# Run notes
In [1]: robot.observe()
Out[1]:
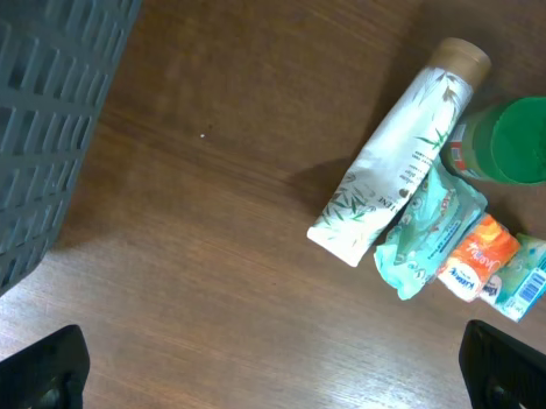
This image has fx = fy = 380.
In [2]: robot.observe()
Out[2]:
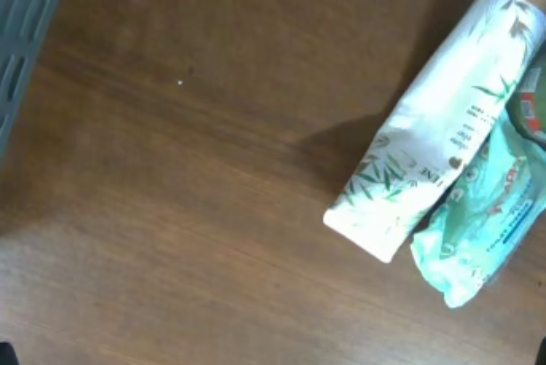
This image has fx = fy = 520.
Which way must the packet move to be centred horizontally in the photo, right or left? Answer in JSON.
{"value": "left"}
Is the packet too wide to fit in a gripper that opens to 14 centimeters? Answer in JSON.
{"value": false}
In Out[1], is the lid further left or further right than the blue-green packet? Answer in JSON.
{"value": "right"}
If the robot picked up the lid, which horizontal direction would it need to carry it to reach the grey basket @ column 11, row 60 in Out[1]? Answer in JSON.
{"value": "left"}
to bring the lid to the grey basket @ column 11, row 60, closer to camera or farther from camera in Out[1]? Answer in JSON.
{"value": "closer"}
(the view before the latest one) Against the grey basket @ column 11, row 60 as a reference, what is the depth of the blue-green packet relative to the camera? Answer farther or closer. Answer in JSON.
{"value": "farther"}
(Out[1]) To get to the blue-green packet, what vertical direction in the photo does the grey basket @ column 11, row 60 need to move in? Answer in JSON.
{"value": "down"}
